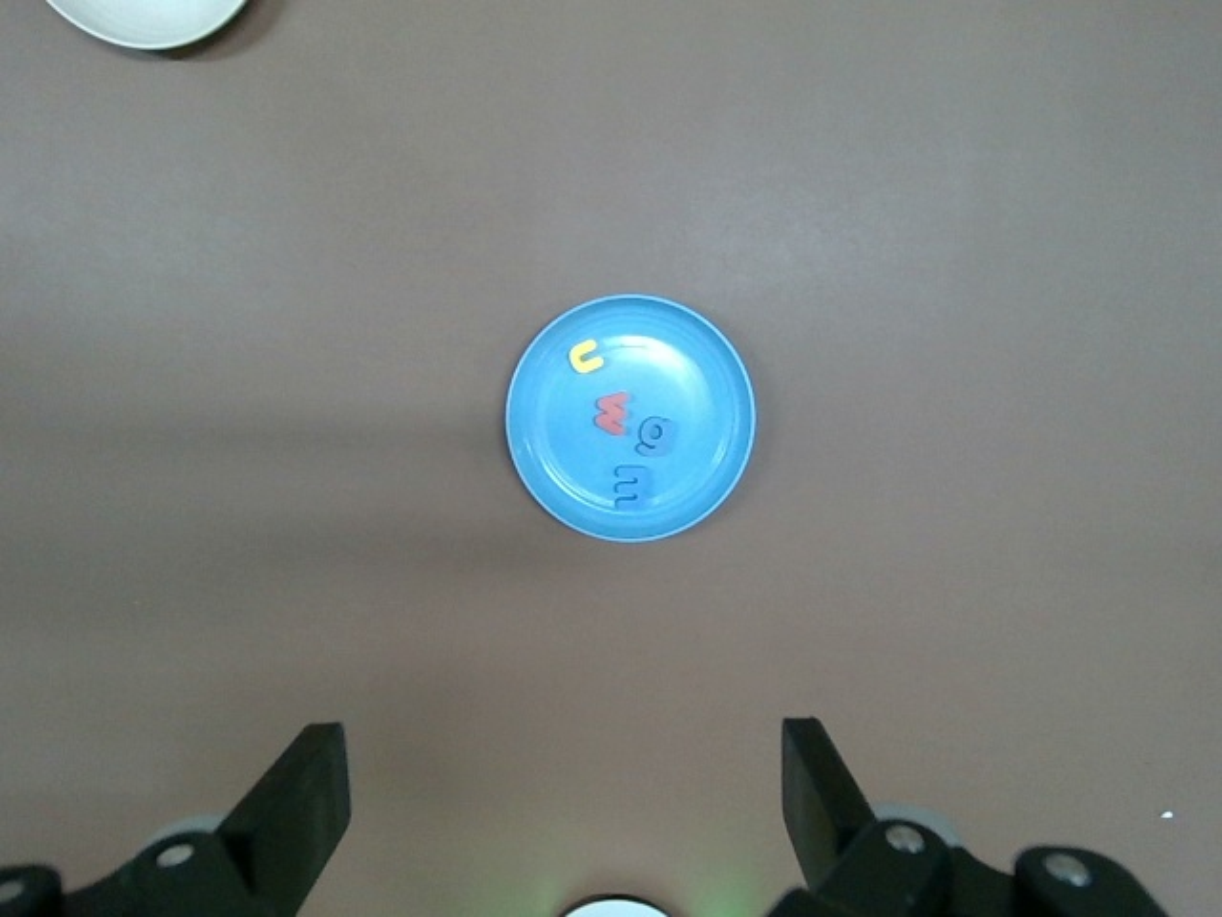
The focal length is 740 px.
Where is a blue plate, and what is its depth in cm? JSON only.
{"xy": [545, 461], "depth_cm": 60.6}
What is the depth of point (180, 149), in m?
0.58
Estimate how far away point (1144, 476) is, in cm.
60.5
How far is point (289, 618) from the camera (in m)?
0.65
